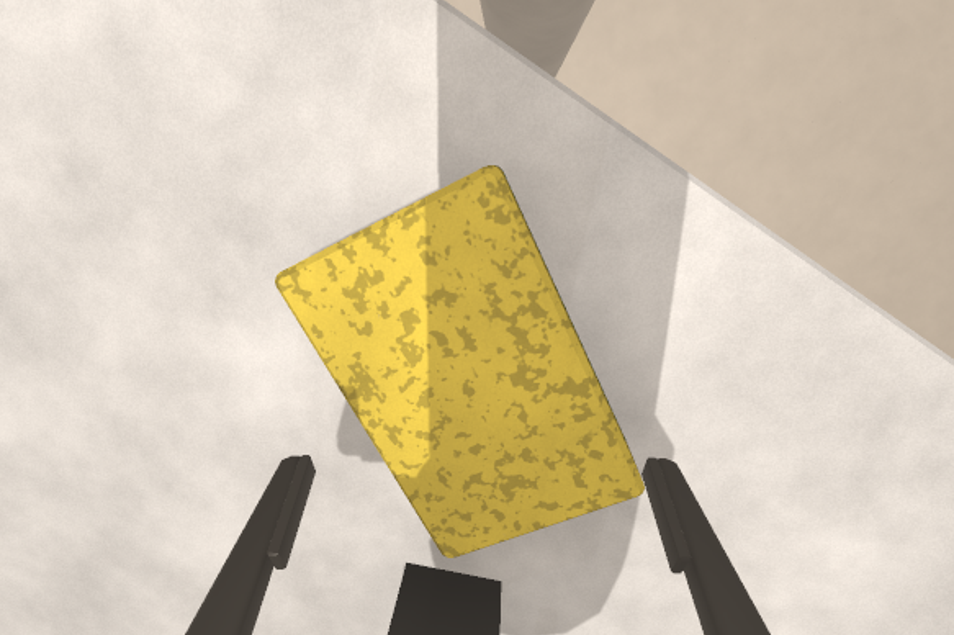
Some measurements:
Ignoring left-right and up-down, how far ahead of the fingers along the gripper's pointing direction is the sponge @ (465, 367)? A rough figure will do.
I'd say 3 cm.
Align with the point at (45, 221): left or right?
Should be left.
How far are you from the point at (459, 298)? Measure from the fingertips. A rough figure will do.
5 cm.
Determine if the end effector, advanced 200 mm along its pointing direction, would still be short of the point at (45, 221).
Nope
